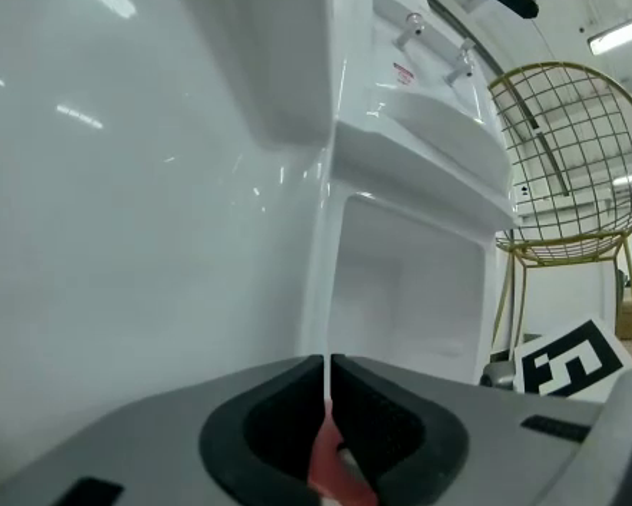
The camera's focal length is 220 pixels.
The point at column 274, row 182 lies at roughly 0.118 meters from the camera.
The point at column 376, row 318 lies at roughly 0.364 meters from the camera.
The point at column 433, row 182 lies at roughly 0.191 meters from the camera.
